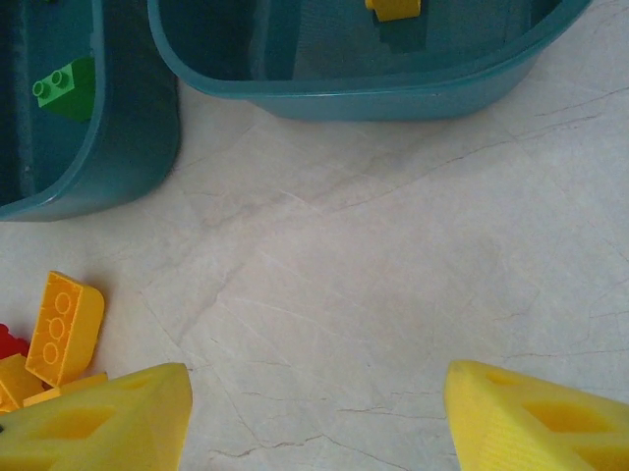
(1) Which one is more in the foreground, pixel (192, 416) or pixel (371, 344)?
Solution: pixel (371, 344)
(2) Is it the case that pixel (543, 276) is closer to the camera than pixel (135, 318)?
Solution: yes
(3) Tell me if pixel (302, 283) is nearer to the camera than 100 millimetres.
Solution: no
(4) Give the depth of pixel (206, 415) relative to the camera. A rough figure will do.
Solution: 213 millimetres
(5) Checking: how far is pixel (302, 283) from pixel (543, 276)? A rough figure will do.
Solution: 107 millimetres
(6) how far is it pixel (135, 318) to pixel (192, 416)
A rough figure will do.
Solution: 68 millimetres
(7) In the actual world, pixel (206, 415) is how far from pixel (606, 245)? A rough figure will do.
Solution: 208 millimetres
